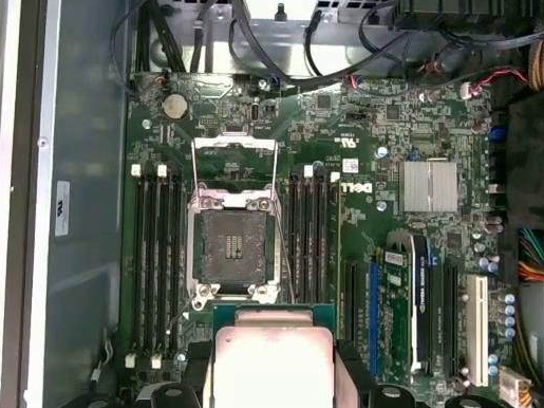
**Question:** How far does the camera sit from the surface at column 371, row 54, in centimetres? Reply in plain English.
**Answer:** Depth: 33.8 centimetres.

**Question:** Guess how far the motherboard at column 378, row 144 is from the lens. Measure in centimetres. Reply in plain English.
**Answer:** Roughly 35.1 centimetres from the viewpoint.

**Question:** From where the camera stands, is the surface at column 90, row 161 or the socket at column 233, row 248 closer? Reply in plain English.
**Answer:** It looks like the surface at column 90, row 161 is nearer.

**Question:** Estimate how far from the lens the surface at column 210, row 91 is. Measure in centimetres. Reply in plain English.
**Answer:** Its depth is about 34.4 centimetres.

